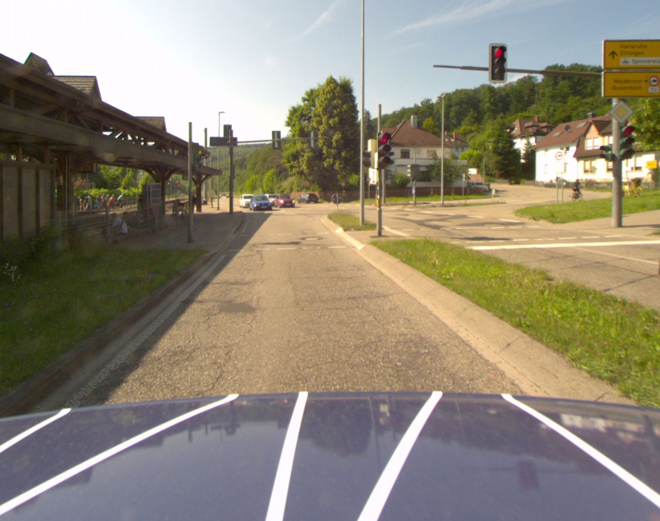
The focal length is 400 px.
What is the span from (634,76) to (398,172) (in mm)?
36965

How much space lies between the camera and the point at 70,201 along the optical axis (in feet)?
39.7

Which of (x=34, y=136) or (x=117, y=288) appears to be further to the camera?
(x=34, y=136)

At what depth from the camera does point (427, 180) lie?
5417 centimetres

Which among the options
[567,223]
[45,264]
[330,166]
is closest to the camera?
[45,264]

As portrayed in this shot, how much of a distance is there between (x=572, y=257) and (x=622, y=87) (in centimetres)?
785

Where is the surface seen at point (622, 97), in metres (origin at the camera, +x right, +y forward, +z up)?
(9.75, 13.19, 5.47)

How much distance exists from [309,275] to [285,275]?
0.48 meters

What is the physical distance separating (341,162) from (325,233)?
36.5 meters

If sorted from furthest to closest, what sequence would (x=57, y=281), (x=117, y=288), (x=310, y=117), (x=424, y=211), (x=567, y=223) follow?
(x=310, y=117) > (x=424, y=211) > (x=567, y=223) > (x=57, y=281) > (x=117, y=288)

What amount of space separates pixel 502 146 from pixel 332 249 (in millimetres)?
76188

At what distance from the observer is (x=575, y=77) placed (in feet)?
43.4

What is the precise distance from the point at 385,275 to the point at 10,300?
6317mm

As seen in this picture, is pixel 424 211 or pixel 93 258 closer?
pixel 93 258

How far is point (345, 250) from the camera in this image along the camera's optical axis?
37.1 ft

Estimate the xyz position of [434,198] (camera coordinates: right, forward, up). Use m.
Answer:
(12.03, 46.36, 7.36)

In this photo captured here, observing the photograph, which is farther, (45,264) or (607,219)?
(607,219)

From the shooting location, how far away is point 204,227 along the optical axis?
1837 cm

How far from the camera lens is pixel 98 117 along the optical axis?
43.6ft

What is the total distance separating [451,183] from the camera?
54.9 metres

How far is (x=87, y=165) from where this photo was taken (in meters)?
12.1

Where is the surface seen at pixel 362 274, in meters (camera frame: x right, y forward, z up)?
(0.63, 8.05, -0.24)

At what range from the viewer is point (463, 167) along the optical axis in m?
49.2
